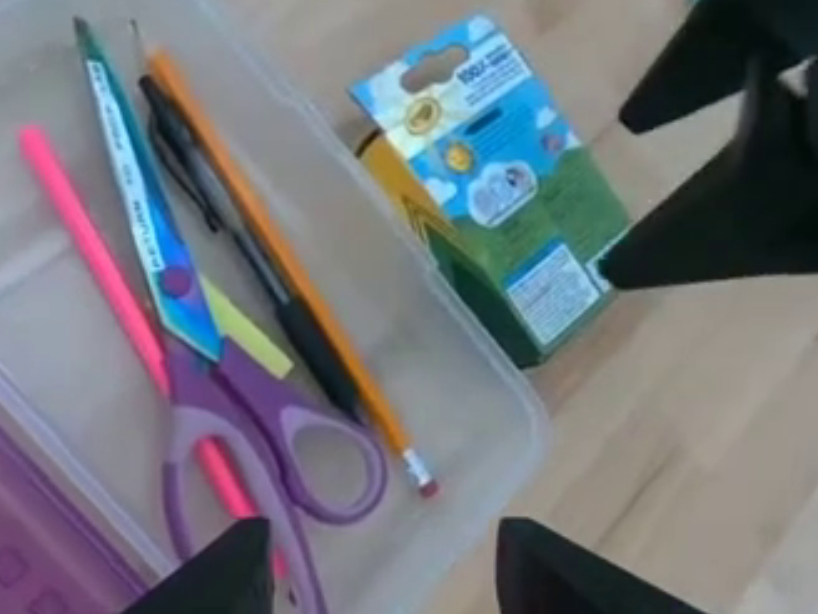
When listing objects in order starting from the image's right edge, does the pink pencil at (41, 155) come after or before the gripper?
After.
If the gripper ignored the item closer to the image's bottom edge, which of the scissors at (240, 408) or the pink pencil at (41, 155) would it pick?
The pink pencil.
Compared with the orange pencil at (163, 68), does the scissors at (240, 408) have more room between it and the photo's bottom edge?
No.
